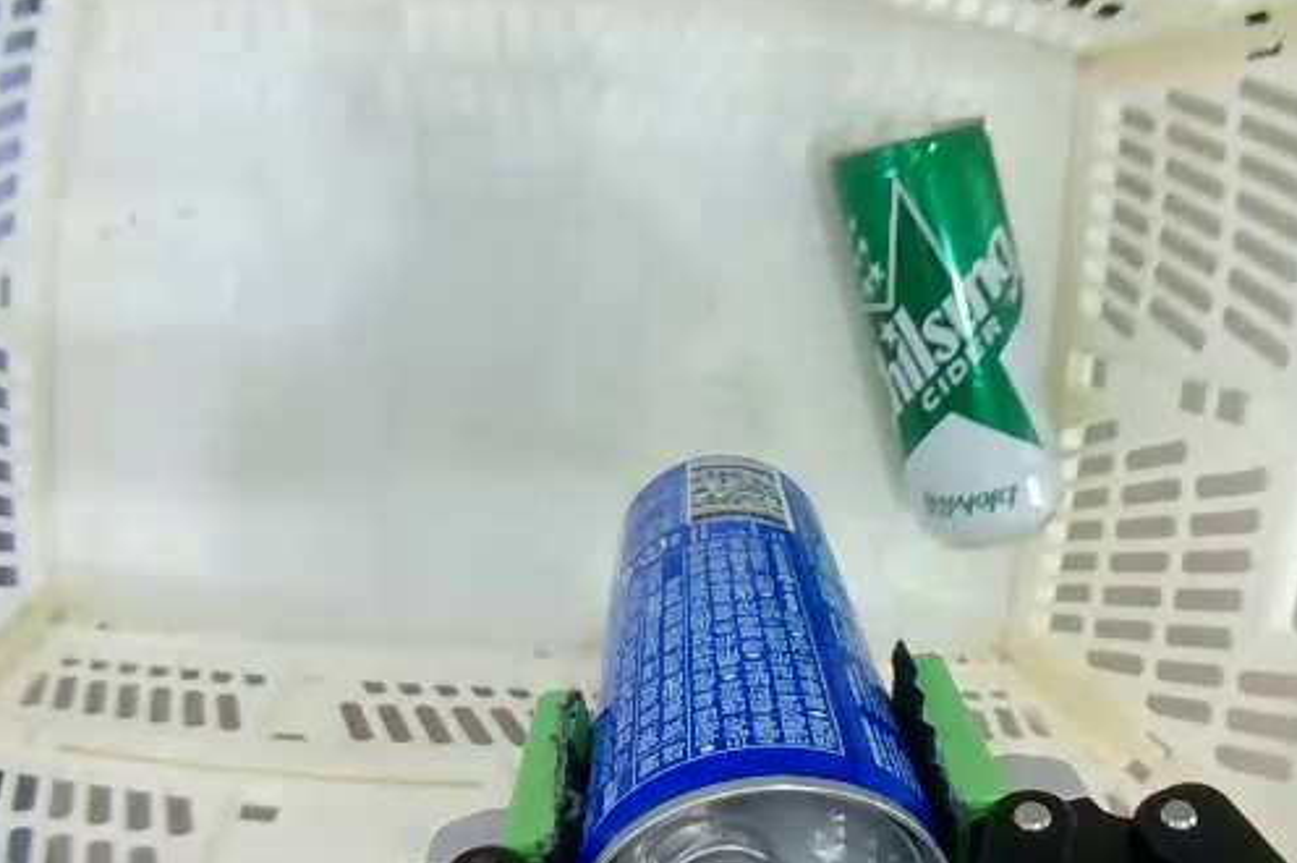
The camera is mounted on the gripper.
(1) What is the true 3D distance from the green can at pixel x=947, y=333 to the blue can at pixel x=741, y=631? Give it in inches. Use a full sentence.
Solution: The segment joining the green can at pixel x=947, y=333 and the blue can at pixel x=741, y=631 has a length of 6.3 inches.
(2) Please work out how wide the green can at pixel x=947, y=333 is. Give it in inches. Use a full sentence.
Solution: From the image, the width of the green can at pixel x=947, y=333 is estimated at 1.9 inches.
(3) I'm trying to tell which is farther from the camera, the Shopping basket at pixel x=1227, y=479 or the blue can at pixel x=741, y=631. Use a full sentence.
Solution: When the Shopping basket at pixel x=1227, y=479 and the blue can at pixel x=741, y=631 are compared by camera distance, the farther is the Shopping basket.
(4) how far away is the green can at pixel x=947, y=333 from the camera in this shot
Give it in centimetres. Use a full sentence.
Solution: From where the picture was taken, the green can at pixel x=947, y=333 is about 27.7 centimetres away.
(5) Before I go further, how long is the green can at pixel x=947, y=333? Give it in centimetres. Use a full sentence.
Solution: Lengthwise, the green can at pixel x=947, y=333 comes in at around 12.7 centimetres.
